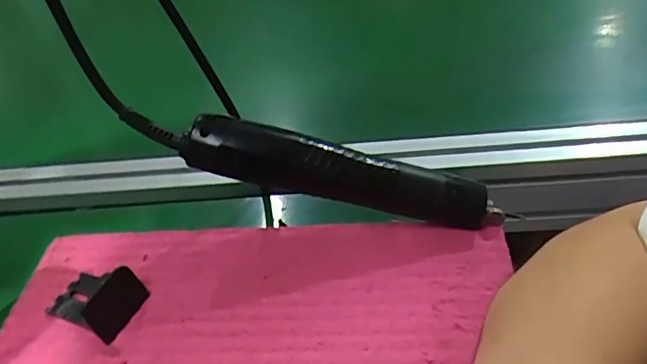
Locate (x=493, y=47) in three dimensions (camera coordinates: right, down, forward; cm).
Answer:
(10.6, -8.4, 31.9)

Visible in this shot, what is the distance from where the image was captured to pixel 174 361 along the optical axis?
29.3cm

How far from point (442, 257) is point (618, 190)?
0.181 meters

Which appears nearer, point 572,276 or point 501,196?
point 572,276

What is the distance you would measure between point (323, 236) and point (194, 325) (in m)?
0.100

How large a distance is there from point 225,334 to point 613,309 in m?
0.212

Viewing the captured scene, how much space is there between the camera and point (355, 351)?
0.940 feet

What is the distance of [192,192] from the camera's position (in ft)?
1.345

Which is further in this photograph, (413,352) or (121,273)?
(121,273)

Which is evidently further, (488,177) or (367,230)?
(488,177)

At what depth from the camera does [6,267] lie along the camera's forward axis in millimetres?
364

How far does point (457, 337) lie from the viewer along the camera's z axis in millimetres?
288

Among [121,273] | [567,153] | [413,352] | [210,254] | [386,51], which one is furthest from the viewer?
[386,51]

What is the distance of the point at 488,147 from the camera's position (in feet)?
1.330

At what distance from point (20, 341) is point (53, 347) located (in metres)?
0.024

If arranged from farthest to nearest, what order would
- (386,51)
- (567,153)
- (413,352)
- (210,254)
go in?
(386,51) → (567,153) → (210,254) → (413,352)

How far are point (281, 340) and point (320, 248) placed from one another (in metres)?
0.070

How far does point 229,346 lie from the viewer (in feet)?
0.976

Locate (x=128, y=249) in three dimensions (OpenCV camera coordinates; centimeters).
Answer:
(-13.7, 4.8, 36.0)

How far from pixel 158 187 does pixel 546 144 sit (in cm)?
31.1

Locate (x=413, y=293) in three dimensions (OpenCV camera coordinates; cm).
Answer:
(5.4, 6.7, 30.9)

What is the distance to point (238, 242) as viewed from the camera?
0.352 m

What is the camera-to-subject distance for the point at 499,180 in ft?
1.334
